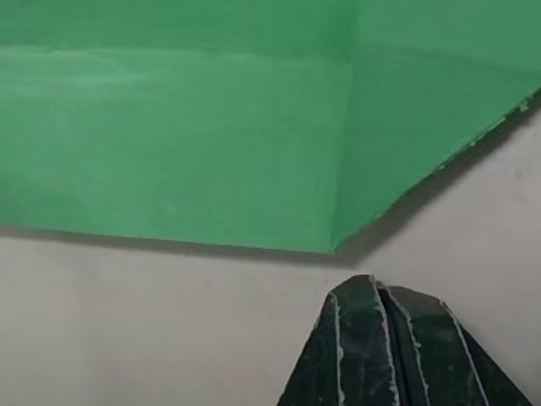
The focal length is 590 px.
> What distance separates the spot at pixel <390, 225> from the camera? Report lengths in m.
It's 0.106 m away.
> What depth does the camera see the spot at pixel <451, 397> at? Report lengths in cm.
The depth is 6.3 cm.
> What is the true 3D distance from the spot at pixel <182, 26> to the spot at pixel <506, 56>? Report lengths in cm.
I get 6.6 cm.
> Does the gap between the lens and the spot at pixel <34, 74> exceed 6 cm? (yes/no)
yes
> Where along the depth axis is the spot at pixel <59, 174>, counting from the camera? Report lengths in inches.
I'd say 4.8 in.
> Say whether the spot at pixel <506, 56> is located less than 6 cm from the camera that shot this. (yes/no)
no
